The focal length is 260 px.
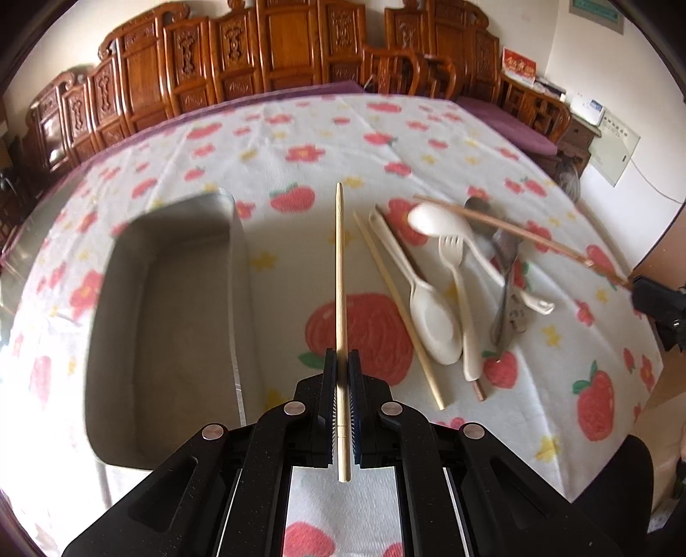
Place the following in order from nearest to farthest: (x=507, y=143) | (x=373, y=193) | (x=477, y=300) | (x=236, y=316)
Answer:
(x=236, y=316), (x=477, y=300), (x=373, y=193), (x=507, y=143)

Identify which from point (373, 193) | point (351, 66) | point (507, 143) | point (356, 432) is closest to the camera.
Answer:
point (356, 432)

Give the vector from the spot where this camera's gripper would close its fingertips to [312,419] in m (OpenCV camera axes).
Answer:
(-0.010, 0.007, -0.052)

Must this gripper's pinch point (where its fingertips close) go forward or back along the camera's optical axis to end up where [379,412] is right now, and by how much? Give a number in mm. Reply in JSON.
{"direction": "back", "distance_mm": 52}

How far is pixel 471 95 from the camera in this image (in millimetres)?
1015

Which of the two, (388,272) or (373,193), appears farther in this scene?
(373,193)

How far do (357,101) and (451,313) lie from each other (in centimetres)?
54.0

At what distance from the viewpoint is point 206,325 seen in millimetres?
186

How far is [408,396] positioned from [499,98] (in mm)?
1656

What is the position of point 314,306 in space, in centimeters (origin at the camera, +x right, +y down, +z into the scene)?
(-2.1, 1.2, 20.0)

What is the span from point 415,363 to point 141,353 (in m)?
0.219

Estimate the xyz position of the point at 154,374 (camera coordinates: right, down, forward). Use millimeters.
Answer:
(-147, 65, 160)

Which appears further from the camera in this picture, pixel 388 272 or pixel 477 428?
pixel 388 272

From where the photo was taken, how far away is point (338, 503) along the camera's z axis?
0.406ft

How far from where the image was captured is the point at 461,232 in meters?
0.223

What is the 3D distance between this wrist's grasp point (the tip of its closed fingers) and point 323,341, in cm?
5.6

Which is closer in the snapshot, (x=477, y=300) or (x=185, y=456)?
(x=185, y=456)

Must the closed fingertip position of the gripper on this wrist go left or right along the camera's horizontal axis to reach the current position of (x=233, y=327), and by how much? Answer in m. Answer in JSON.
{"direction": "left", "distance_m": 0.057}

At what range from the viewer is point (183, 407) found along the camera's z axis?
0.492ft

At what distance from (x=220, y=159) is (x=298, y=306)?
288mm

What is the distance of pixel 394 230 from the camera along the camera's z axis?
0.810 feet

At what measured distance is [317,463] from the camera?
66 mm

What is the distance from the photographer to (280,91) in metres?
0.875

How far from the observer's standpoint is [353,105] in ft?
1.510

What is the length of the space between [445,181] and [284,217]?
21.0 centimetres

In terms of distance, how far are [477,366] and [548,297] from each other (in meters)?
0.133

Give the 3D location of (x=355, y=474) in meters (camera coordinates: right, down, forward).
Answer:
(0.008, 0.114, 0.135)
